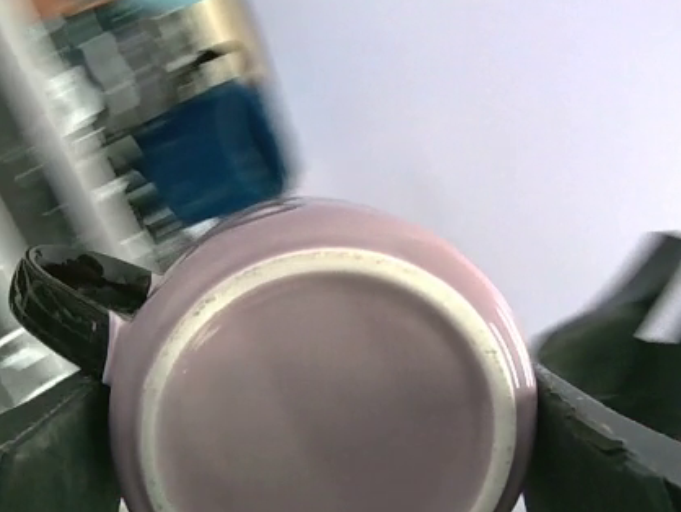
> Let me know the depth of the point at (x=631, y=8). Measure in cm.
62.5 centimetres.
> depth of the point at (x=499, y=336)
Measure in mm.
Roughly 113 millimetres from the viewpoint.
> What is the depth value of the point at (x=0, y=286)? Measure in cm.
Its depth is about 32.1 centimetres.
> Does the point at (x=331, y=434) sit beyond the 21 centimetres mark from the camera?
No.
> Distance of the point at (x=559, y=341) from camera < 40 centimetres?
Yes.
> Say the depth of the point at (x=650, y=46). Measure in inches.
That's 24.8 inches.
